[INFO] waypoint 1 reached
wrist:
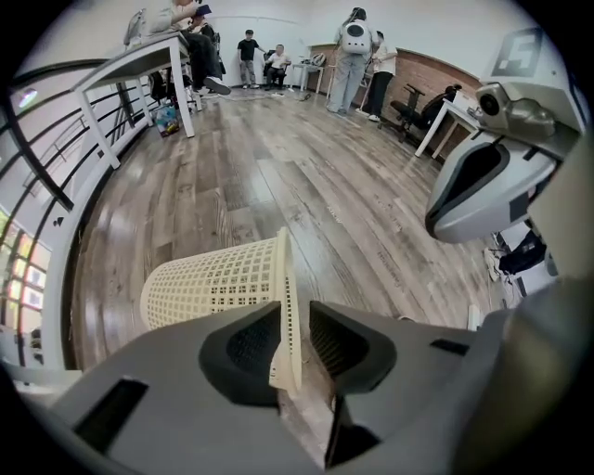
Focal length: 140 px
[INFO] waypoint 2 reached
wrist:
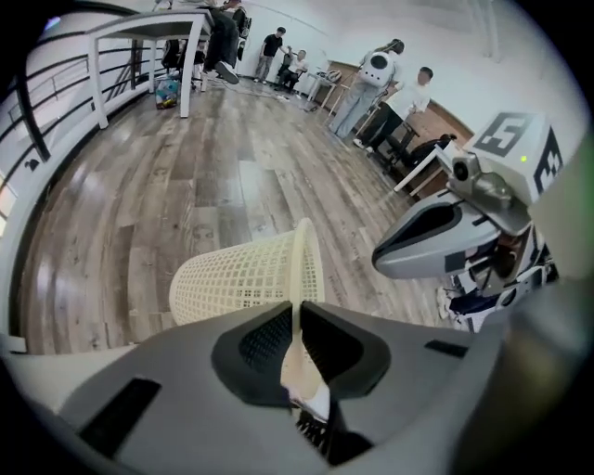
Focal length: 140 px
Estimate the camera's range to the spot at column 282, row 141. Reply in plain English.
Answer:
Somewhere near 0.926 m.
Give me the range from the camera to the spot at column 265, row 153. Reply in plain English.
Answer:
About 0.756 m.
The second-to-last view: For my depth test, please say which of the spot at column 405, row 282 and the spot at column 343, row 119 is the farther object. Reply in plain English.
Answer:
Probably the spot at column 343, row 119.
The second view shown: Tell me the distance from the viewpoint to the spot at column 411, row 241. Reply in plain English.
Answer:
The spot at column 411, row 241 sits about 0.095 m away.
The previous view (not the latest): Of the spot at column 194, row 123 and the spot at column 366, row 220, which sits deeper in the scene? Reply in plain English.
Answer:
The spot at column 194, row 123 is deeper.
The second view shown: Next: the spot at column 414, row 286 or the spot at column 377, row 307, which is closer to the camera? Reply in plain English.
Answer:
The closer one is the spot at column 377, row 307.
